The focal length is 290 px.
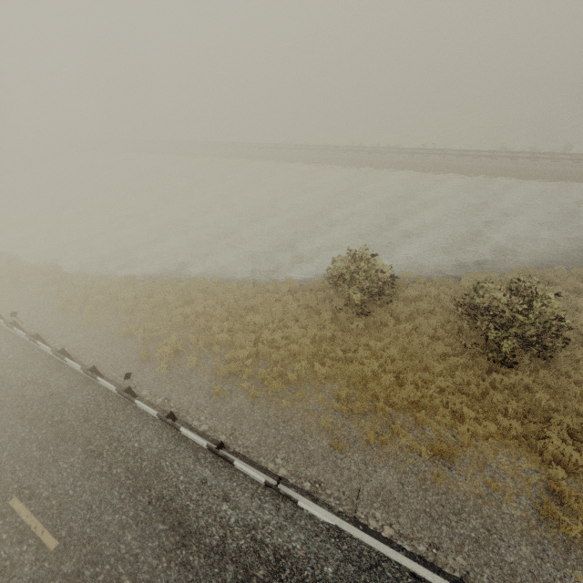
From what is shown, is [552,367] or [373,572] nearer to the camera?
[373,572]

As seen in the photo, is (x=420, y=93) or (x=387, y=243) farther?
(x=420, y=93)

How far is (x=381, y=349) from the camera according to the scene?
38.1 feet

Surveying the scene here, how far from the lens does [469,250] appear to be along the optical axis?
16.6 meters

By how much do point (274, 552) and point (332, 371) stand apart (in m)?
5.30

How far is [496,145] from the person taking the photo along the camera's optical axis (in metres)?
31.9

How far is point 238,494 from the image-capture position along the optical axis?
782 centimetres

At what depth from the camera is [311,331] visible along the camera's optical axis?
474 inches

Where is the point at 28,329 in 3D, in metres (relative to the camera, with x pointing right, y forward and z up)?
(-12.85, 14.25, -1.85)

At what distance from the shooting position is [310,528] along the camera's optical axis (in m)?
7.12

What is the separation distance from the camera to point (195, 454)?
8758mm

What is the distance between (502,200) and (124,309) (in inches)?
1016

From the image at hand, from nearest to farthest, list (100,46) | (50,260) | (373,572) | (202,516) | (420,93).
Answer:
(373,572)
(202,516)
(50,260)
(100,46)
(420,93)

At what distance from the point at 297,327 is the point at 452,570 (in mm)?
8271

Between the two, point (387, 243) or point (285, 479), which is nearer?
point (285, 479)

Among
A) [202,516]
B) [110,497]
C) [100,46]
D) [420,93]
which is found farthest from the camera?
[420,93]

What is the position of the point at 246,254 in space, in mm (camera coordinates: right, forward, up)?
(-2910, 18812, 2381)

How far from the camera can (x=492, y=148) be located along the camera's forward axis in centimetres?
3128
